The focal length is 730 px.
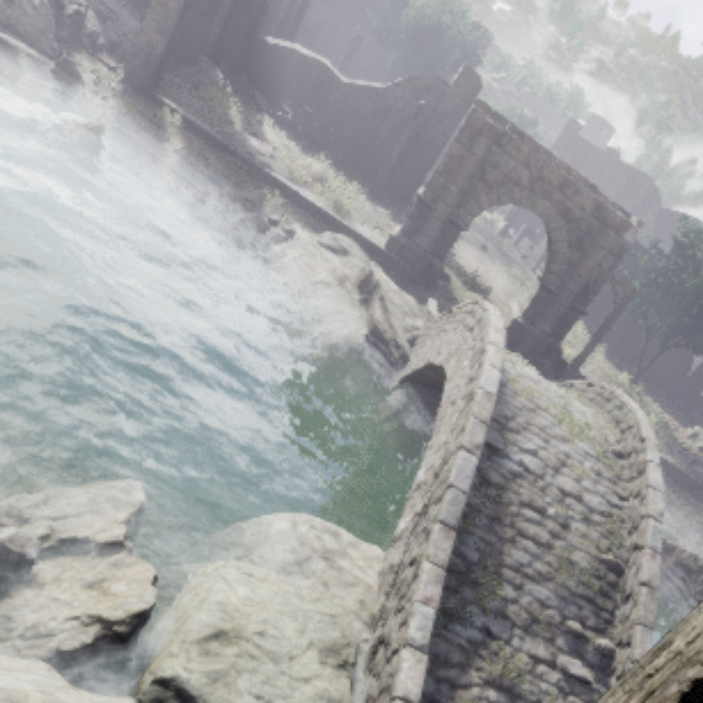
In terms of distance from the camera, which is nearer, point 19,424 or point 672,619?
point 19,424

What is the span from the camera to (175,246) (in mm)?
22963

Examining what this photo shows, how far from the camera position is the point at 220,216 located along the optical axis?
2507cm

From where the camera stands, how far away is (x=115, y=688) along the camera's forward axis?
25.5 ft

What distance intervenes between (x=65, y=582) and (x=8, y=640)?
2.96 feet

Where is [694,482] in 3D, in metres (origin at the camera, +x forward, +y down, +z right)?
(29.18, 5.51, 14.61)

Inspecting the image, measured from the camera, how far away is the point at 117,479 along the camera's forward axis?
421 inches

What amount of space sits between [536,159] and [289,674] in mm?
23109

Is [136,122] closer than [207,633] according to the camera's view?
No

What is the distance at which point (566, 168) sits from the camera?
27.4 metres

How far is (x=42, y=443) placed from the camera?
11.8 meters

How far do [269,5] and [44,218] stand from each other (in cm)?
2103

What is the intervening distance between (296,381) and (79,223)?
688 centimetres

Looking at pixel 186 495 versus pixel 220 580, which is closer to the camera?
pixel 220 580

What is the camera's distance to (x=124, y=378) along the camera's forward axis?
15398mm

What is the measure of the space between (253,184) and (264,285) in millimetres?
6137

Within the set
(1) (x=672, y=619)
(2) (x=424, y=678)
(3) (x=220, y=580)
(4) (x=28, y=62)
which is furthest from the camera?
(4) (x=28, y=62)

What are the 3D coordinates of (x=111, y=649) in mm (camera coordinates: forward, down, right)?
(7672, 3186, -2537)

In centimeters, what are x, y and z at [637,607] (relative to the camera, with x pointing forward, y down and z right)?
(1078, 410, 460)

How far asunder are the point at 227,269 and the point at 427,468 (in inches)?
498

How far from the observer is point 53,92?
2517 cm

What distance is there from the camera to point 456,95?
3738cm

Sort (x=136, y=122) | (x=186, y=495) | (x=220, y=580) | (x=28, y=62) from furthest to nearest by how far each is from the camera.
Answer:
(x=136, y=122) → (x=28, y=62) → (x=186, y=495) → (x=220, y=580)
